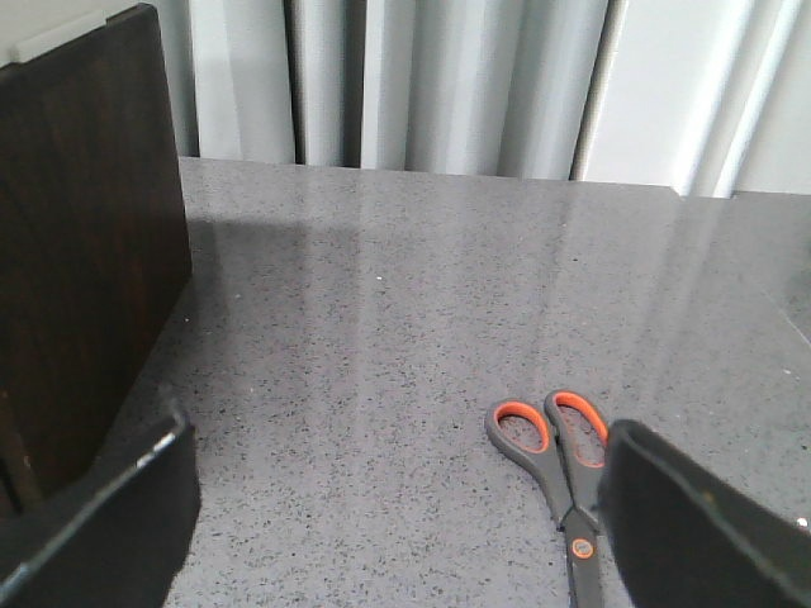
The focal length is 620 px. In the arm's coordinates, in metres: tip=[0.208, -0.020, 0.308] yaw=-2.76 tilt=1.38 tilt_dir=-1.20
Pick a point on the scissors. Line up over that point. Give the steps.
Scissors: pixel (568, 478)
Going straight down, the gripper lands: below the picture
Offset right in the picture ≈ 0.095 m
Offset up in the picture ≈ 0.163 m
Picture right, in the arm's axes = (cos(yaw), sin(yaw)) = (cos(-2.76), sin(-2.76)) = (-0.928, -0.372)
Picture up, in the arm's axes = (-sin(yaw), cos(yaw)) = (0.372, -0.928)
Move = offset right × picture right + offset up × picture up = 0.095 × (-0.928, -0.372) + 0.163 × (0.372, -0.928) = (-0.028, -0.187) m
Goal = tip + move = (0.208, -0.020) + (-0.028, -0.187) = (0.180, -0.207) m
Length of the move = √((-0.028)² + (-0.187)²) = 0.189 m
Lined up before the move (within 0.02 m)? 0.189 ≥ 0.02, so no
